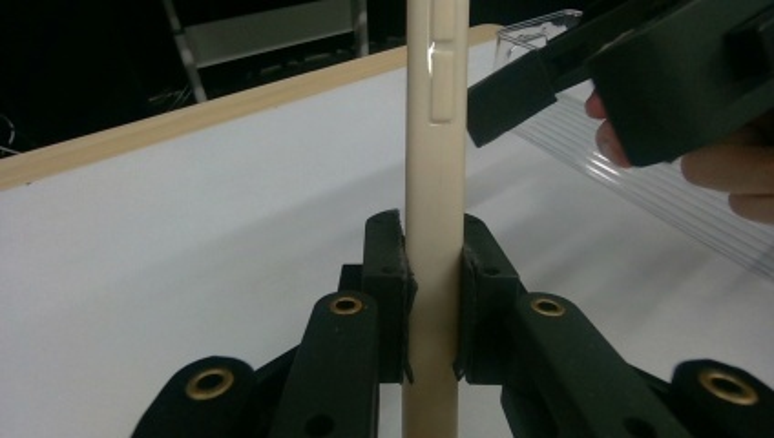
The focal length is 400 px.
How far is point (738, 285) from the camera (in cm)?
22.9
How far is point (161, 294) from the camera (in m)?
0.227
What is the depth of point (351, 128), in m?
0.353
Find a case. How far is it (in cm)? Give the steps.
Pixel: (437, 137)
Opposite edges: (406, 218), (462, 219)
Size in pixels = √((462 − 406)² + (219 − 218)²) = 56 px
Physical size ≈ 1.2 cm
Distance from the camera = focal length × physical size / size in pixels = 400 × 1.2 / 56 = 8.6 cm
